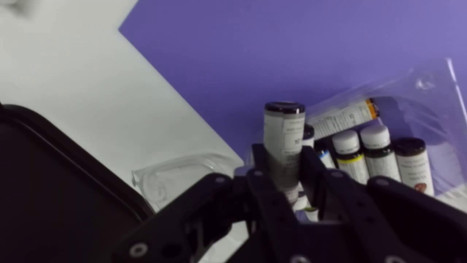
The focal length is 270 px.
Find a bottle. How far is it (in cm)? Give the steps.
Position in the image: (349, 156)
Endpoints: (337, 161), (363, 155)
Size in the image = √((363 - 337)² + (161 - 155)²) = 27 px
True size ≈ 2.3 cm
Depth = focal length · true size / size in the image = 270 · 2.3 / 27 = 23.0 cm
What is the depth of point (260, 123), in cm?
27.1
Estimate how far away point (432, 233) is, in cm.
9.9
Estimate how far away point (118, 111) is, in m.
0.30
